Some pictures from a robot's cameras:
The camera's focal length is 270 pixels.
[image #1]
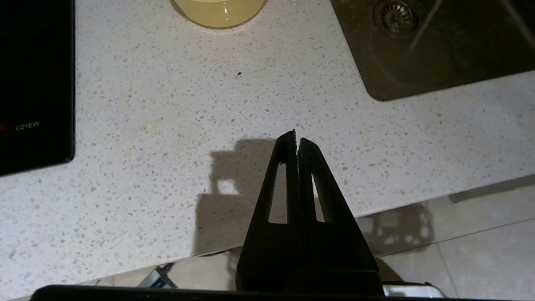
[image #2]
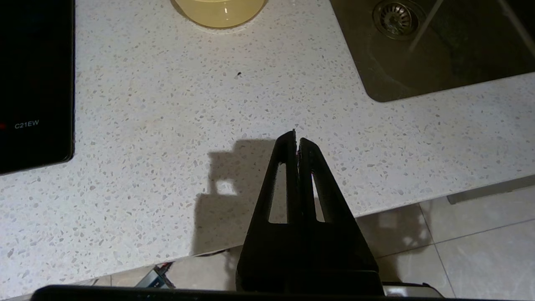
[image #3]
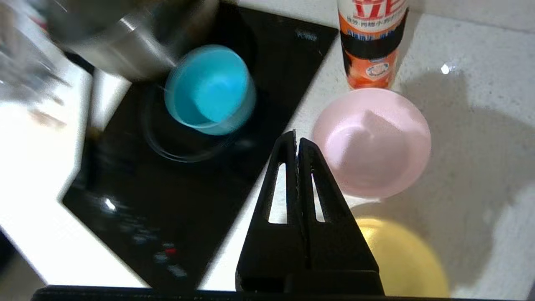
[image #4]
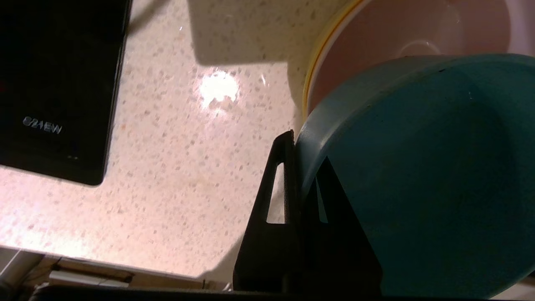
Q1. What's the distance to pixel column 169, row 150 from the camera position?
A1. 0.205 m.

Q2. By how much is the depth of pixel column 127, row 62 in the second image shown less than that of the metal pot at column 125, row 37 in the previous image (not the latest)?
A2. 0.044 m.

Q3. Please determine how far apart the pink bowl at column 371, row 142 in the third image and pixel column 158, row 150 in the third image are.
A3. 0.300 m.

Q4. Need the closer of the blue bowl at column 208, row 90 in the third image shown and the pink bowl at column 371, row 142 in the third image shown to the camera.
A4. The pink bowl.

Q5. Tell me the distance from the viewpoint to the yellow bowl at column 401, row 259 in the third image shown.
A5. 0.280 m.

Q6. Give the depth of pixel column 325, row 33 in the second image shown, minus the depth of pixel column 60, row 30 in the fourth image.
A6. 0.150 m.

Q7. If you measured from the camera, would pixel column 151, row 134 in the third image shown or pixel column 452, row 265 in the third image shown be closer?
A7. Pixel column 452, row 265 in the third image shown.

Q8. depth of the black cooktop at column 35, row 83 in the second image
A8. 0.271 m.

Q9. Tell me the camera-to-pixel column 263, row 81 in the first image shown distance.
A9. 0.279 m.

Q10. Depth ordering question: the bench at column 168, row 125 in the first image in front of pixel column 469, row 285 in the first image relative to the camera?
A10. Yes.

